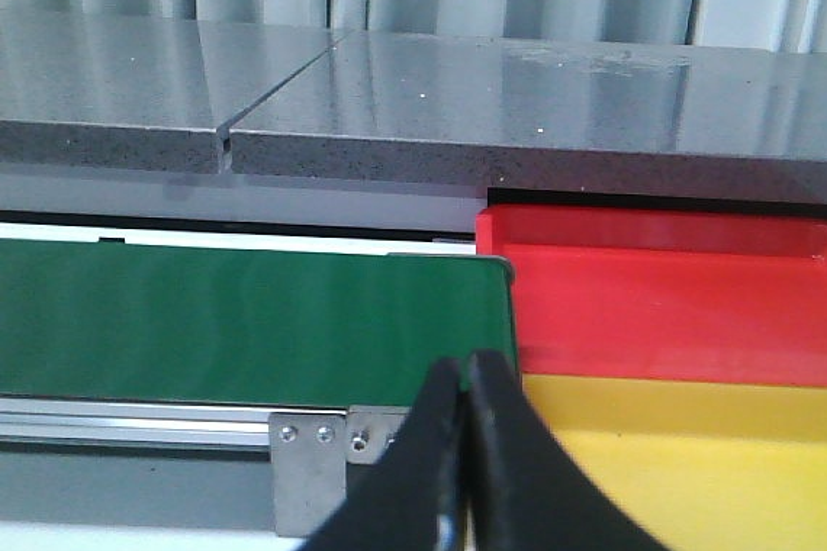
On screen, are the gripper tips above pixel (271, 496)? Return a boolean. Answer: True.
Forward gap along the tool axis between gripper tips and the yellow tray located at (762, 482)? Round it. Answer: 20 centimetres more.
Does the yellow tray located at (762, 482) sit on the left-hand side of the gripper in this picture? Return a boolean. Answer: False
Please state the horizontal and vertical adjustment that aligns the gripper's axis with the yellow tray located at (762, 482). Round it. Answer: The gripper should go 15 centimetres to the right and 19 centimetres down.
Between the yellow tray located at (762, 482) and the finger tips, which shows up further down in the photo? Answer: In the photo, the yellow tray located at (762, 482) appears further down.
